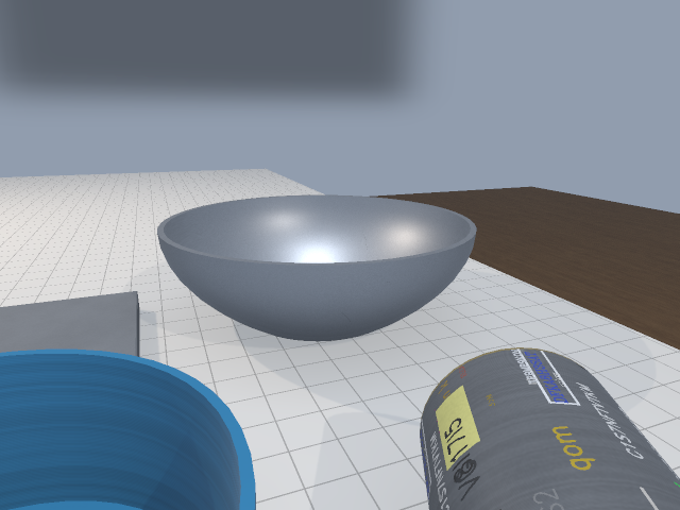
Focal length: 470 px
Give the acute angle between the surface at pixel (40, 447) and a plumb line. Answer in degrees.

2

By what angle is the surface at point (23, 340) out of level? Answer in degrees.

0

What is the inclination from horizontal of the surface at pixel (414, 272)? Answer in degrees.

80

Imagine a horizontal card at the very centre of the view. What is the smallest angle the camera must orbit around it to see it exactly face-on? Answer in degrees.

74

